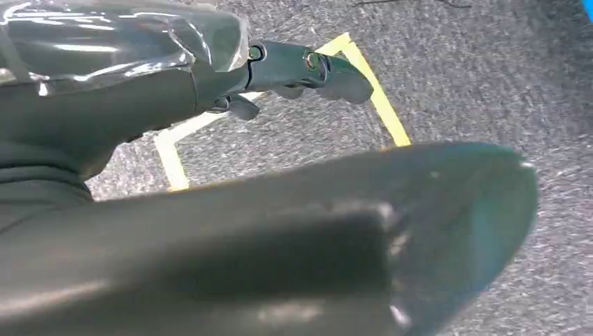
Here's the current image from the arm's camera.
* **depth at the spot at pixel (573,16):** 26.2 cm.
